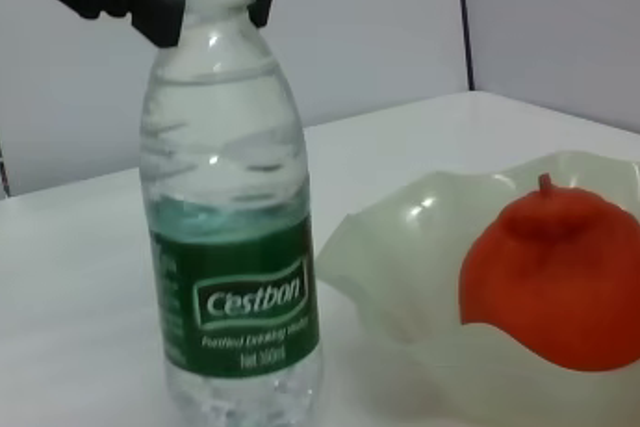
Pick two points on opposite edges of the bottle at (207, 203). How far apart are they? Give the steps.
True span ~ 5.8 cm
Endpoints: (147, 208), (308, 196)
Apparent span = sqrt((308 - 147)**2 + (208 - 196)**2) = 161 px
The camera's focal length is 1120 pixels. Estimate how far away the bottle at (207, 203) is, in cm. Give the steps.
Distance = focal length * true span / apparent span = 1120 * 5.8 / 161 = 40.3 cm
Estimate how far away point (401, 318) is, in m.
0.497
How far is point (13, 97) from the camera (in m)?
0.878
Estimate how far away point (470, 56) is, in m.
0.956
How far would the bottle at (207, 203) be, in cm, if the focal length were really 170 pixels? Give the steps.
Distance = focal length * true span / apparent span = 170 * 5.8 / 161 = 6.1 cm
